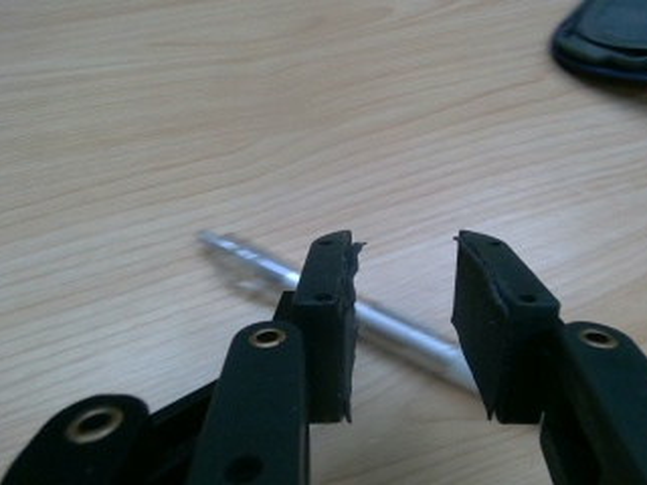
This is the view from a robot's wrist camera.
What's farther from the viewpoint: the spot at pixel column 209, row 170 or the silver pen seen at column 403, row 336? The spot at pixel column 209, row 170.
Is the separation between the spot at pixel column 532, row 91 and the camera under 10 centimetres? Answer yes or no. No.
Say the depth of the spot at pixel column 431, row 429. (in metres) 0.126 metres.
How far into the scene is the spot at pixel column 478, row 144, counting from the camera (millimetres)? 196 millimetres.
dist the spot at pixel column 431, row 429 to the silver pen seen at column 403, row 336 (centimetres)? 2.9 centimetres.
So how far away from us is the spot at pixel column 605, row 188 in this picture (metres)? 0.179 metres.
